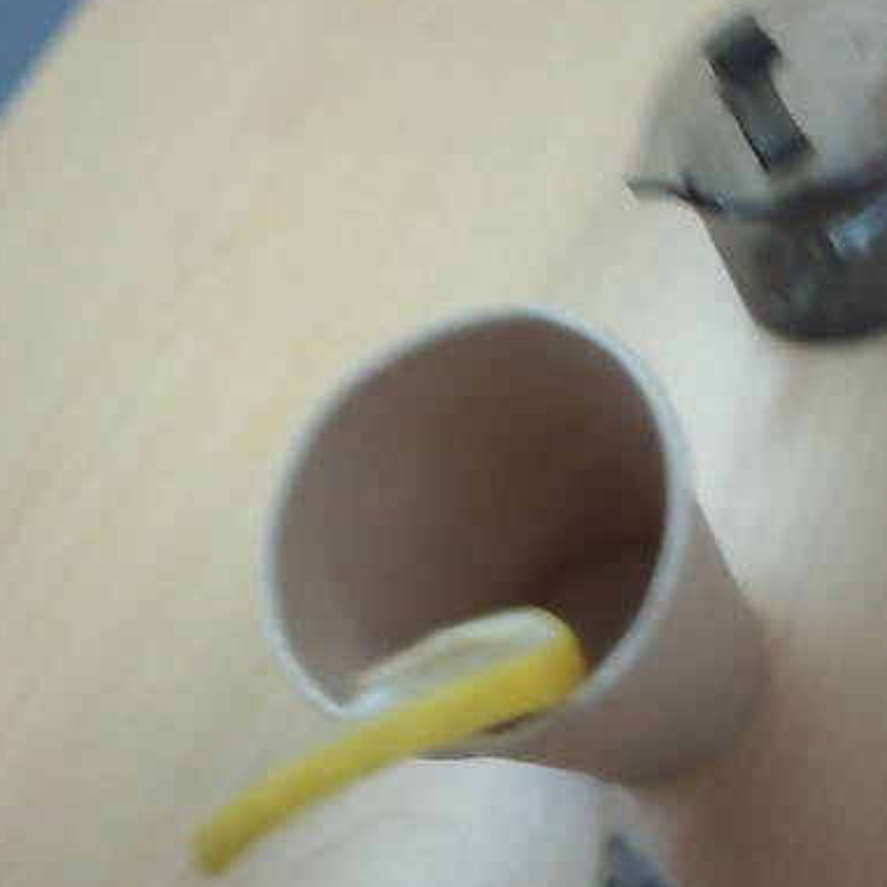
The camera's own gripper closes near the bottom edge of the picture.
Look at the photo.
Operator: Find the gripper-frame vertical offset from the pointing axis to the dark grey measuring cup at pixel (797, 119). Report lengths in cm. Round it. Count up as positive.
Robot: 3
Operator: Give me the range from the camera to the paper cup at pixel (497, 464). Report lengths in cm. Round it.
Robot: 21
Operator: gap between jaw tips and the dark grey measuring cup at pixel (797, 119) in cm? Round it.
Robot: 21
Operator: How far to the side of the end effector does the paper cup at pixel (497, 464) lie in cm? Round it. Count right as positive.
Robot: 3
